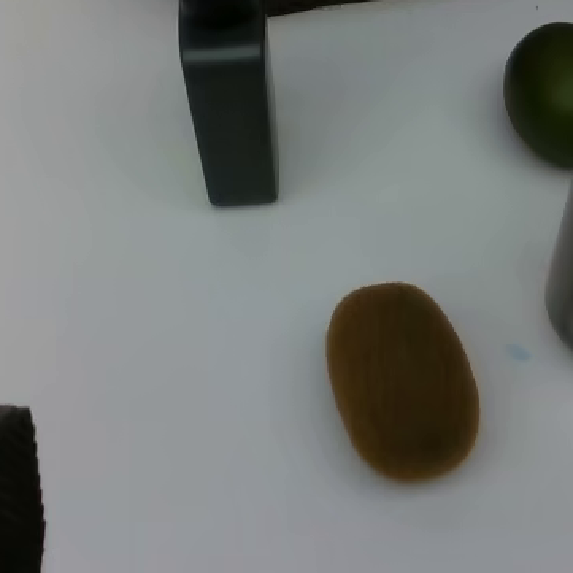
Measured sideways from the fingers, the position of the kiwi at pixel (403, 376) is 3 centimeters right.
The z-distance from the camera to the kiwi at pixel (403, 376) is 37 centimeters.
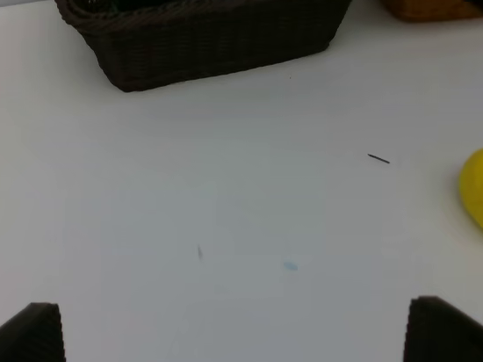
The z-distance from the camera to the dark basket at pixel (205, 35) is 49 centimeters.
